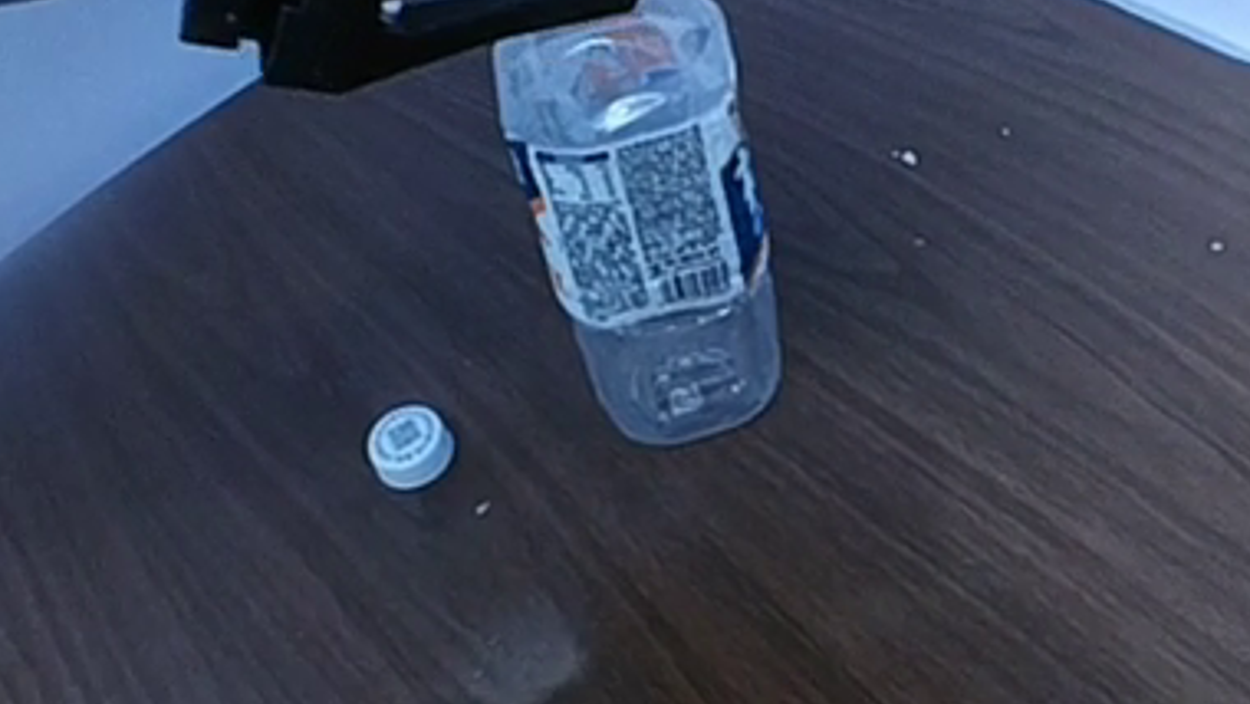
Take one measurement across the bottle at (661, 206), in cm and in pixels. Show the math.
Actual size ≈ 6.3 cm
Endpoints: (545, 242), (753, 178)
Apparent size = √((753 - 545)² + (242 - 178)²) = 218 px
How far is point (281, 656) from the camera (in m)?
0.35
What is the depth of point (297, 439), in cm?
41.2
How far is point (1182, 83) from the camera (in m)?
0.50
